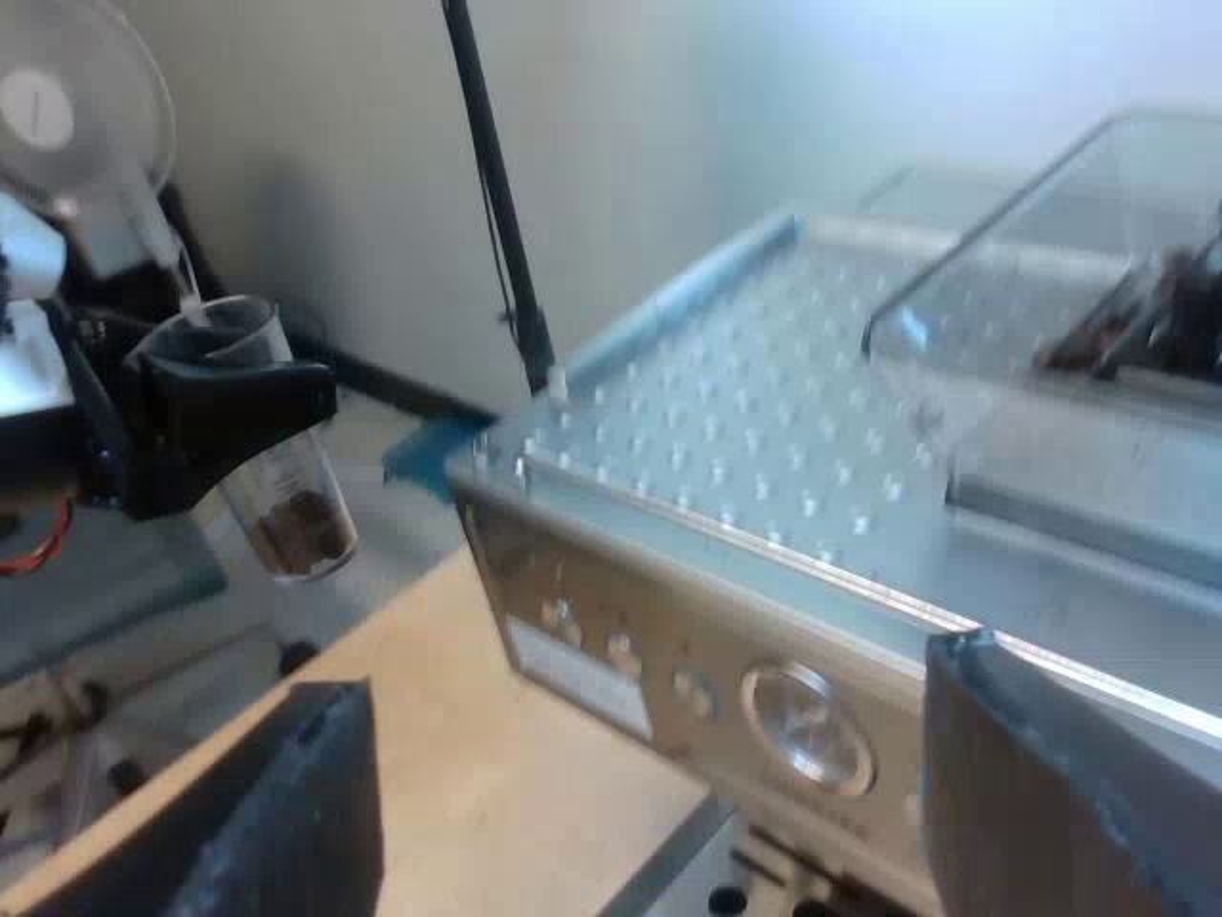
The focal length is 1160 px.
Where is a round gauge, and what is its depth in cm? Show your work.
Position in the image: (791, 707)
Opposite edges: (762, 665), (852, 796)
Size in pixels = √((852 − 762)² + (796 − 665)²) = 159 px
True size ≈ 4.5 cm
Depth = focal length × true size / size in pixels = 1160 × 4.5 / 159 = 32.8 cm
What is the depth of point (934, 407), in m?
0.305
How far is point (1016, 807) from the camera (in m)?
0.095
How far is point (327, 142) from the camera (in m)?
2.145
